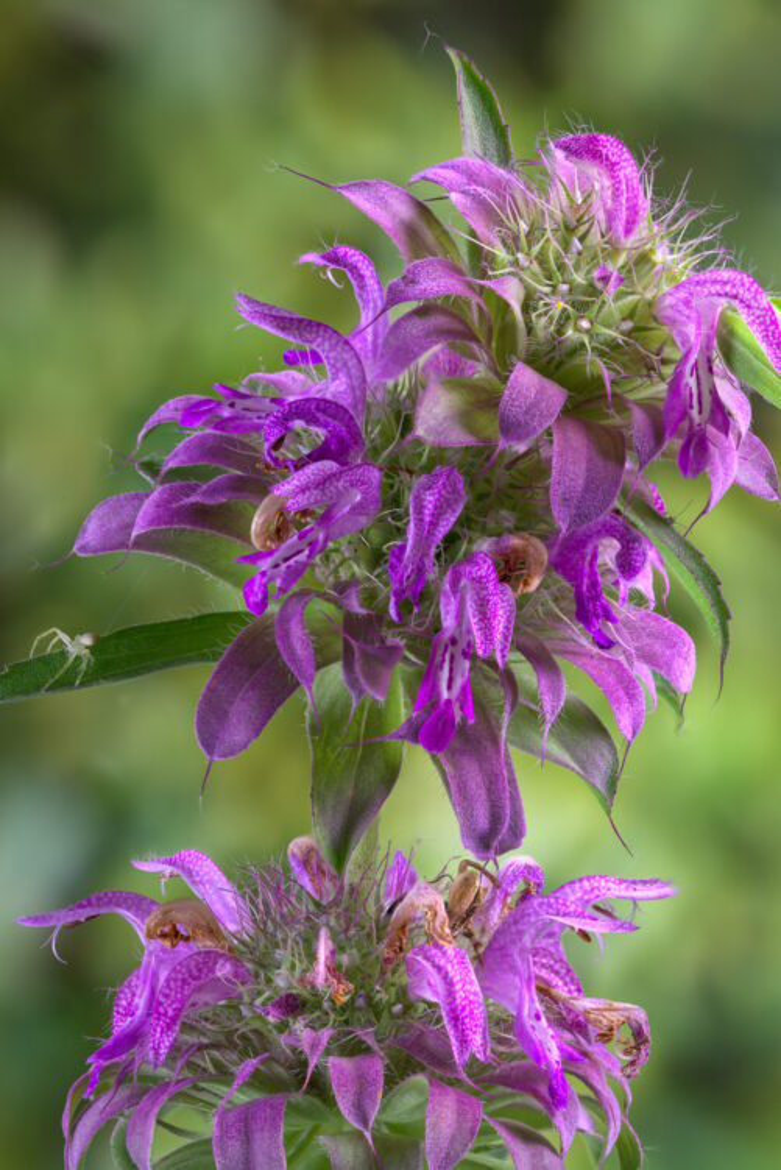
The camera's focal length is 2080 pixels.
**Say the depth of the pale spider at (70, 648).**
19.1 cm.

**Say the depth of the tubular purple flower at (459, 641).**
18.2 cm.

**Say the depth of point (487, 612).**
17.8 cm.

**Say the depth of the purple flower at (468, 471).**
18.8 cm.

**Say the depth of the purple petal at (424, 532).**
17.7 cm.

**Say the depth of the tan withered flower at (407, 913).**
19.7 cm.

